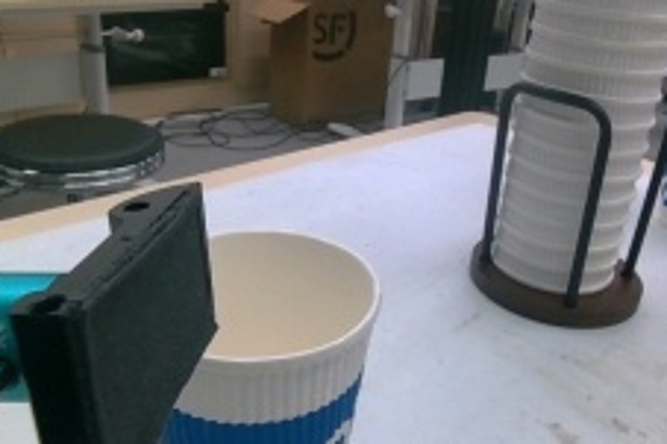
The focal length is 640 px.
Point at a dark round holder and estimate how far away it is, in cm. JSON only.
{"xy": [577, 310], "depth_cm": 36.1}
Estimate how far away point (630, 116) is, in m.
0.335
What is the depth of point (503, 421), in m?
0.287
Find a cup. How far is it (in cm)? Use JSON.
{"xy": [262, 421], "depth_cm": 17.6}
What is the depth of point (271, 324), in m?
0.235
